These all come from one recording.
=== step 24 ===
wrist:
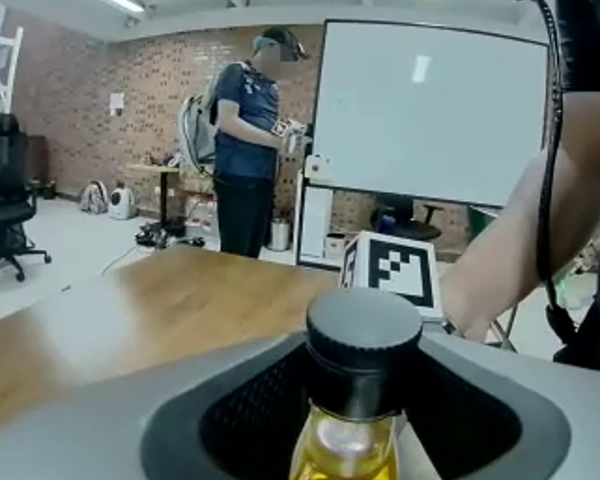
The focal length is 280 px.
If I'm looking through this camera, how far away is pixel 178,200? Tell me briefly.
Roughly 340 cm from the viewpoint.
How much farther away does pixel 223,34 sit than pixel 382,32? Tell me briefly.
About 184 cm further away.
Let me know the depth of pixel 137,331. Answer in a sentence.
That's 37 cm.
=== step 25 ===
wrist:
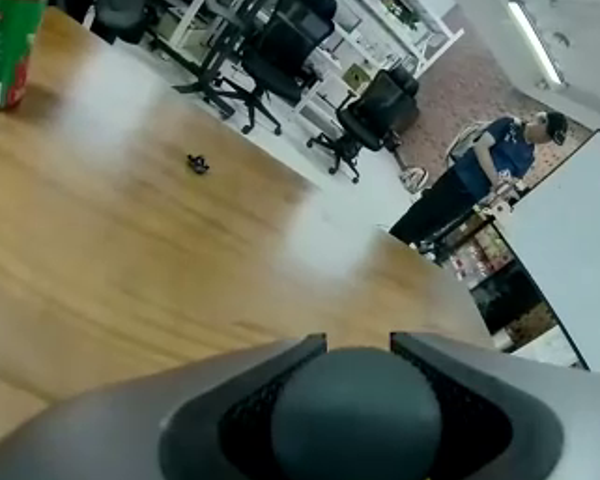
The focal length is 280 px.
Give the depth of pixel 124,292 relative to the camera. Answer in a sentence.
I'd estimate 19 cm.
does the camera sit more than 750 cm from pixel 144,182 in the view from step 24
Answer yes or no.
No.
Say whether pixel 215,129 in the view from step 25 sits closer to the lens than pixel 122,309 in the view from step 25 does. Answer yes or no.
No.
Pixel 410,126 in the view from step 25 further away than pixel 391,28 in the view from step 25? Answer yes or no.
Yes.
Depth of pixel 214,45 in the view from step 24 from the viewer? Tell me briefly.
Somewhere near 301 cm.
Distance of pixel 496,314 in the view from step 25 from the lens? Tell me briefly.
Looks like 222 cm.
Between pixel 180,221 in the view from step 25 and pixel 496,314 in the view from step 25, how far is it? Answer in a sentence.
I get 283 cm.
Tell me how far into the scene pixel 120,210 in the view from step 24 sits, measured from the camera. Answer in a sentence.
It's about 342 cm away.
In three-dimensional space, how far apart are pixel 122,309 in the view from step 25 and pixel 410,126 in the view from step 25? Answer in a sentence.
I get 606 cm.
